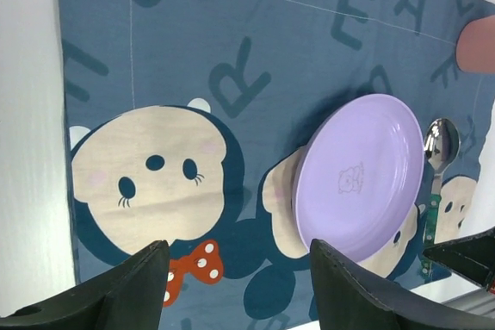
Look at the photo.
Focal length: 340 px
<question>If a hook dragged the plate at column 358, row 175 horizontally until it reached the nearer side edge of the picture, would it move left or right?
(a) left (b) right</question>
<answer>b</answer>
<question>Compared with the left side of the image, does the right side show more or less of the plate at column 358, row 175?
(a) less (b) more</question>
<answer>b</answer>
